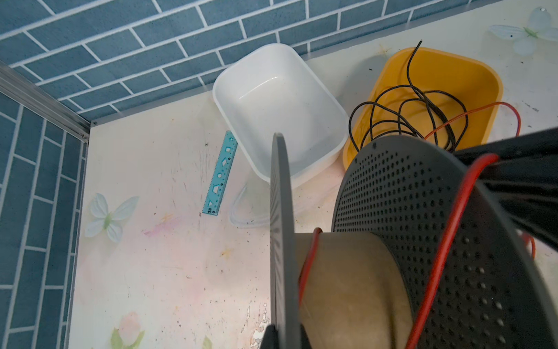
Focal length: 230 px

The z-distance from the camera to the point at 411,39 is 478 mm.
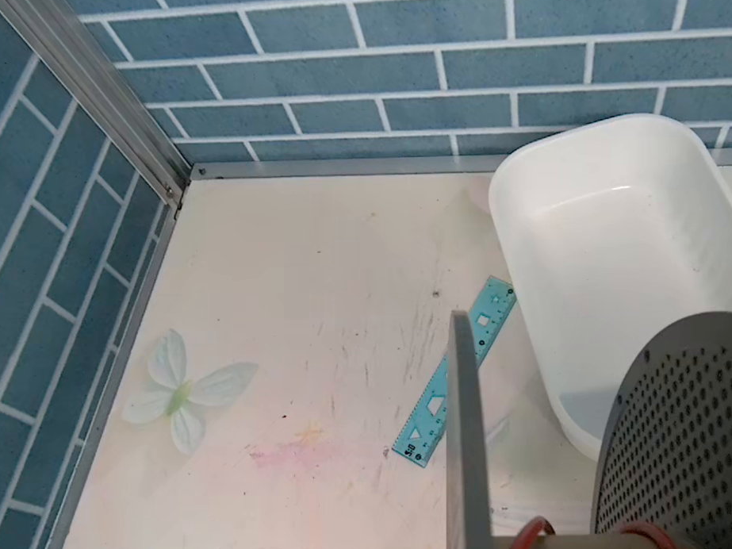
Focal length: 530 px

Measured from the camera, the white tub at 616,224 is 434 mm away.
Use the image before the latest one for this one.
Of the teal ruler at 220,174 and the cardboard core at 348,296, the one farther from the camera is the teal ruler.
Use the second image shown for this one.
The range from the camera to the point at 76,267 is 556 mm.
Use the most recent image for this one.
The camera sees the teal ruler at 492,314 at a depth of 428 mm.
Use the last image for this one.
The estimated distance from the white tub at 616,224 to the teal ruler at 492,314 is 129 mm.
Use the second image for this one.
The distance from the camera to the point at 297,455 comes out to 417 mm.
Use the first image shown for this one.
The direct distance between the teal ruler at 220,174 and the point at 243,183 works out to 51 mm.
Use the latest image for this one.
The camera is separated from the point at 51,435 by 513 mm.
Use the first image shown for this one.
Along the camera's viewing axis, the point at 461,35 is 462 mm out.
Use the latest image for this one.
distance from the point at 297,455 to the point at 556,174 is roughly 297 mm
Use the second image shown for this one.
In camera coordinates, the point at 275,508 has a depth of 399 mm.
